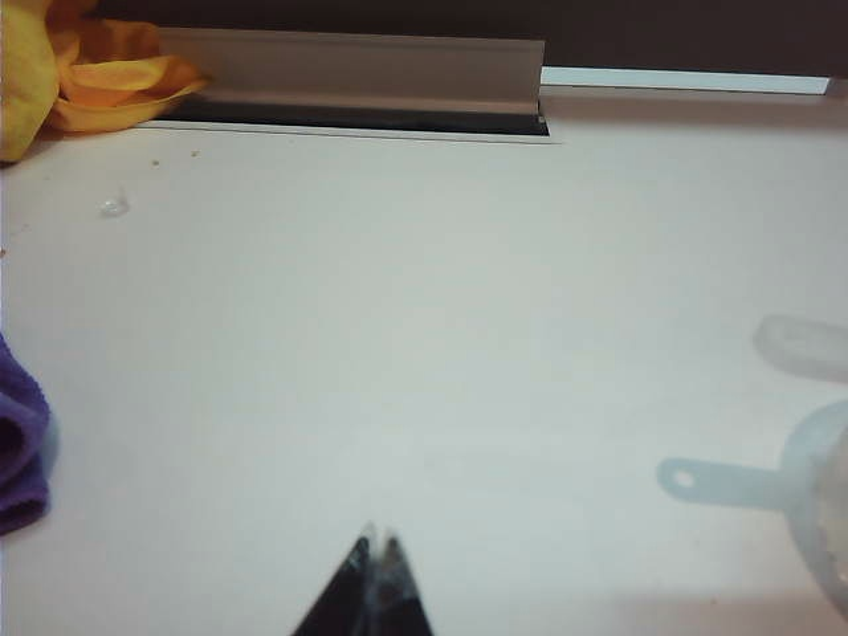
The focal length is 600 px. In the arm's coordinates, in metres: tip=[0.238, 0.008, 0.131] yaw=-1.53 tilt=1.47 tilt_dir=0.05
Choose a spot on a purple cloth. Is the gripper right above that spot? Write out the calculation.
Purple cloth: at (20, 452)
Spot straight below the gripper: below the image
Error right in the image ~ -0.148 m
Error up in the image ~ 0.098 m
Image right, in the arm's axes = (cos(yaw), sin(yaw)) = (cos(-1.53), sin(-1.53)) = (0.041, -0.999)
Image up, in the arm's axes = (-sin(yaw), cos(yaw)) = (0.999, 0.041)
Move = error right * image right + error up * image up = -0.148 * (0.041, -0.999) + 0.098 * (0.999, 0.041) = (0.092, 0.152) m
Goal = tip + move = (0.238, 0.008) + (0.092, 0.152) = (0.330, 0.160) m
Distance to move = sqrt(0.092**2 + 0.152**2) = 0.178 m
Lined up (within 0.02 m)? 0.178 >= 0.02, so no
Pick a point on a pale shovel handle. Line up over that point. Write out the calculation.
Pale shovel handle: at (716, 481)
Spot straight below the gripper: below the image
Error right in the image ~ 0.122 m
Error up in the image ~ 0.110 m
Image right, in the arm's axes = (cos(yaw), sin(yaw)) = (cos(-1.53), sin(-1.53)) = (0.041, -0.999)
Image up, in the arm's axes = (-sin(yaw), cos(yaw)) = (0.999, 0.041)
Move = error right * image right + error up * image up = 0.122 * (0.041, -0.999) + 0.110 * (0.999, 0.041) = (0.115, -0.117) m
Goal = tip + move = (0.238, 0.008) + (0.115, -0.117) = (0.353, -0.109) m
Distance to move = sqrt(0.115**2 + (-0.117)**2) = 0.164 m
Lined up already (within 0.02 m)? 0.164 >= 0.02, so no
